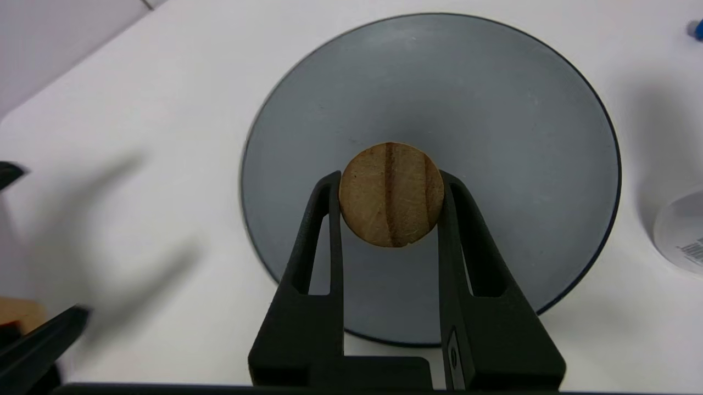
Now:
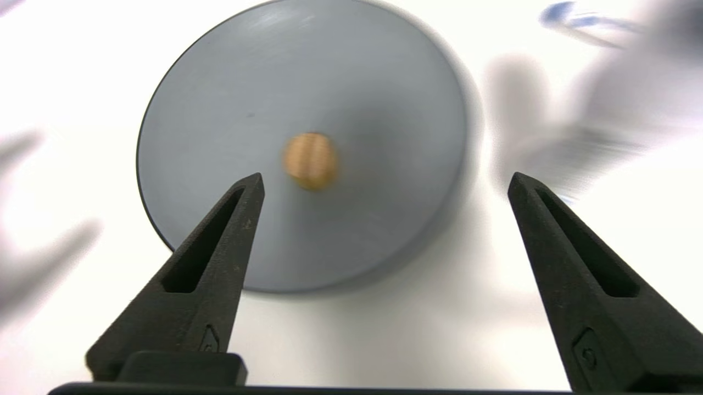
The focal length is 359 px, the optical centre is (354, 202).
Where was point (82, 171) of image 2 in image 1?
[182, 192]
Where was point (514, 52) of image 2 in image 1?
[651, 71]
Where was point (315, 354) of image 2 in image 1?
out of view
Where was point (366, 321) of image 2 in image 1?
hidden
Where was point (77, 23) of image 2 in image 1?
[178, 45]
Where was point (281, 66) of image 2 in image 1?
[387, 88]
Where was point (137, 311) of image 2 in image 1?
on the gripper
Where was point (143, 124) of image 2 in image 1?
[247, 146]
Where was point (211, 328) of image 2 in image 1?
on the gripper
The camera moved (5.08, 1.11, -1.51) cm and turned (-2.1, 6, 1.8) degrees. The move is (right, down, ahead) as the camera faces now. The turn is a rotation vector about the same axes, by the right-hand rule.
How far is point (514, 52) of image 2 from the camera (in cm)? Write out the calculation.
Match in image 1: (651, 71)
Lens distortion: small
Without the rotation = (651, 71) rotated by (2.1, -6, -1.8) degrees = (592, 58)
Shift in x = 592 - 514 = 78 px
Pixels from centre = 592 - 354 = 238 px
Depth = (focal length · move right - pixels from centre · move ahead) / shift = (359 · 5.08 - 238 · (-1.51)) / 78 = (1823.72 - (-359.38)) / 78 = 2183.1 / 78 = 28.0 cm
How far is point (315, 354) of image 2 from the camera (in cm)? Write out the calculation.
Match in image 1: out of view, so can't triangulate
Depth by eye ≈ 20.1 cm
